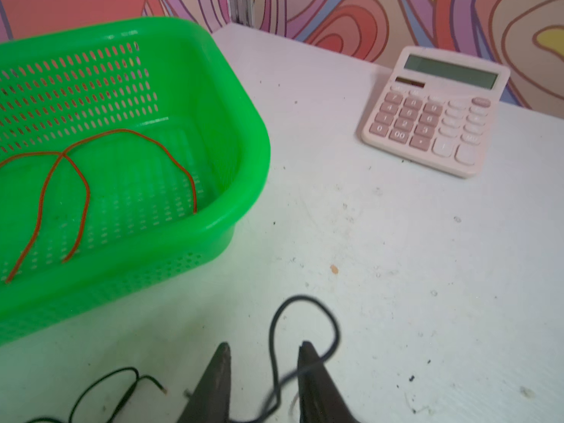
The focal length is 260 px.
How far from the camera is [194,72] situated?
0.805 ft

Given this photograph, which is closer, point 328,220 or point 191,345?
point 191,345

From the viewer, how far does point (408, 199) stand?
0.843 feet

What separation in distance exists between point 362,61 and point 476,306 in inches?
13.53

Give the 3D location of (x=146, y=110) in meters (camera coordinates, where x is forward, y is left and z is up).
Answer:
(0.294, 0.163, 0.113)

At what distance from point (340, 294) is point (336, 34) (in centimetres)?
44.6

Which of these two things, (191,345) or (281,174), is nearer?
(191,345)

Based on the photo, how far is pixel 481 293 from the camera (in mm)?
208

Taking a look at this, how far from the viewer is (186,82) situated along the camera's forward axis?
269 millimetres

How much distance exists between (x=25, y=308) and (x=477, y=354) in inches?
10.48

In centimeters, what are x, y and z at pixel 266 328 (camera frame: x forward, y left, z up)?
(18.8, 1.2, -8.1)

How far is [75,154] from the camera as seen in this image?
272mm

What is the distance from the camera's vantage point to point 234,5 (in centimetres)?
51.0

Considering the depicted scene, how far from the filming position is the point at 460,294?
207mm

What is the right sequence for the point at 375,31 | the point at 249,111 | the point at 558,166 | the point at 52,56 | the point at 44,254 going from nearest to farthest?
the point at 249,111, the point at 44,254, the point at 52,56, the point at 558,166, the point at 375,31

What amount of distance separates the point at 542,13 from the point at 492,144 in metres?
0.17

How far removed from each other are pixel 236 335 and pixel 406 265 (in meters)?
0.15

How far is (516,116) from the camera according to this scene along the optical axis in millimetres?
329

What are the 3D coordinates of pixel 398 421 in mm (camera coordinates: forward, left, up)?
(162, -71, -122)

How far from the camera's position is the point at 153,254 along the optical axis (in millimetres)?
118

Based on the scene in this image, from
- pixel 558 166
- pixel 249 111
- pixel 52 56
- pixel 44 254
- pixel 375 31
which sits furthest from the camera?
pixel 375 31

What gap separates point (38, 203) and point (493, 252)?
16.61 inches

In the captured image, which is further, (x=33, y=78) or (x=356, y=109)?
(x=356, y=109)
